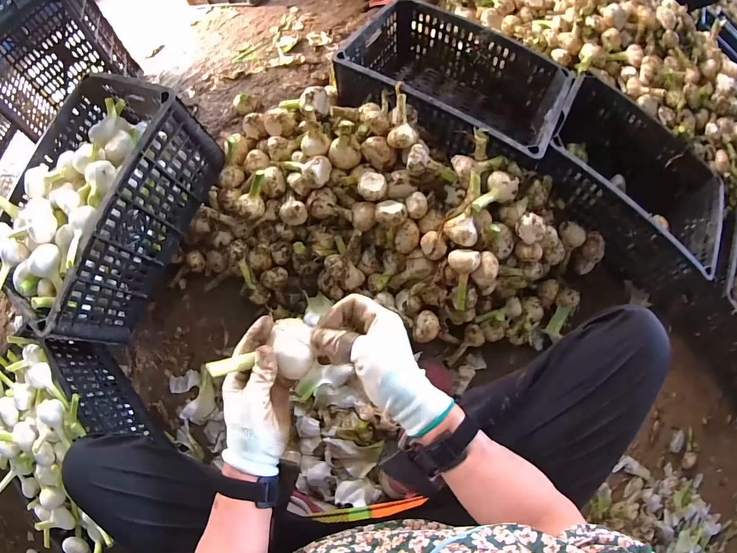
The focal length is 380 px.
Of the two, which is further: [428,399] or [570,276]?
[570,276]

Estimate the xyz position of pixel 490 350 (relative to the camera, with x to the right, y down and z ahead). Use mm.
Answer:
(241, 143, 711)

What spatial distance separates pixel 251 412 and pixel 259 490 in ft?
0.293

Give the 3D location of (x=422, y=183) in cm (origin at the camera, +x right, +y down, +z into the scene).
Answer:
(9.8, -16.3, 65.9)

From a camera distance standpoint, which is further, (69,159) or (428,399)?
(69,159)

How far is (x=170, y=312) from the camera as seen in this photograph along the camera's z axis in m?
0.732

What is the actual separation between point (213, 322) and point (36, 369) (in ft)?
1.281

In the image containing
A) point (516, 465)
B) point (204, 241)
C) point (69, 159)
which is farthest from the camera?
point (204, 241)

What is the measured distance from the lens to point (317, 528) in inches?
17.29

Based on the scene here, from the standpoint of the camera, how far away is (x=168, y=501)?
329 mm

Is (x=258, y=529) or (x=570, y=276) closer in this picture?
(x=258, y=529)

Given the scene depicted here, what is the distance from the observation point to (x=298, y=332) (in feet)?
1.208

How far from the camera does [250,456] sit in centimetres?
32.8

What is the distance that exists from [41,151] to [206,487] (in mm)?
665

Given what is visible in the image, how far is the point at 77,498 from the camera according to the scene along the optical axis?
12.20 inches

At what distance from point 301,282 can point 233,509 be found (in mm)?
480

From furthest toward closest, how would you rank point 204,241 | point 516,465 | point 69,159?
1. point 204,241
2. point 69,159
3. point 516,465

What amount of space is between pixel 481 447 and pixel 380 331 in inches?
6.08

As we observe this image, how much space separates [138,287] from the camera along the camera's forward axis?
598 mm

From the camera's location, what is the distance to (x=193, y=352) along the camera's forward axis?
0.744 m

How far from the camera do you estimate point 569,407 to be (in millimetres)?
343

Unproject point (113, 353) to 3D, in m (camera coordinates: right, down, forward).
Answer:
(-0.558, 0.180, 0.697)

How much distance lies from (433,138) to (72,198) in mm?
681
